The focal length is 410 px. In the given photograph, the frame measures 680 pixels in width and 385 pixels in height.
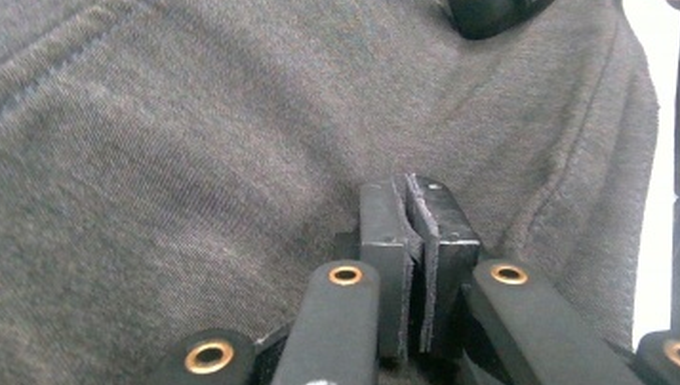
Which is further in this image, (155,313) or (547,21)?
(547,21)

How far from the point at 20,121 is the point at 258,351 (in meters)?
0.105

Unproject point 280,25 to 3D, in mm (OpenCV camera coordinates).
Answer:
(-21, -59, 149)

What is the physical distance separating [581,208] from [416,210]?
68 millimetres

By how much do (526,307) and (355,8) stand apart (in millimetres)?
145

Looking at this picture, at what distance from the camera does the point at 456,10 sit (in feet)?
0.658

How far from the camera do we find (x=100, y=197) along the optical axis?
4.68 inches

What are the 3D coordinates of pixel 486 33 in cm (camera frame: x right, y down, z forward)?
(7.2, -7.8, 20.2)

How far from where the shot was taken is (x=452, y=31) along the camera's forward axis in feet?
0.672

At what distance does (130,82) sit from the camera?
5.19 inches

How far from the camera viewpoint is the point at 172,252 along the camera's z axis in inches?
4.53

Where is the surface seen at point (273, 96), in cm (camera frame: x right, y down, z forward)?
(-2.2, -3.2, 13.8)

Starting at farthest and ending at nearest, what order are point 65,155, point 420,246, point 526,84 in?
point 526,84 > point 65,155 > point 420,246

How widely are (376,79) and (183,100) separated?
0.073 metres

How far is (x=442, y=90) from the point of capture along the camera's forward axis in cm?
17.6

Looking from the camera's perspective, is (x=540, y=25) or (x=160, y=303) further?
(x=540, y=25)

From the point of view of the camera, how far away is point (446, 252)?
7.8cm

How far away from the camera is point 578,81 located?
0.164 meters

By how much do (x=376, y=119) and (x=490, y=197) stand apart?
5.1 cm

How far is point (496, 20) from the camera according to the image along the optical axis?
196 millimetres

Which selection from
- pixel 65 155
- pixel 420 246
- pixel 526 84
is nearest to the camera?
pixel 420 246

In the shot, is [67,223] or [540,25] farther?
[540,25]

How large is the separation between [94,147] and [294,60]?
0.222 ft
